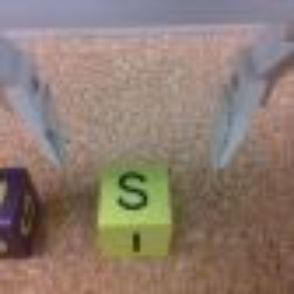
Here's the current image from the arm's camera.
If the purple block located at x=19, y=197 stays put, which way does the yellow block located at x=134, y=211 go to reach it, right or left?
left

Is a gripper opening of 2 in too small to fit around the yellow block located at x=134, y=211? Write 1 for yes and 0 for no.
0

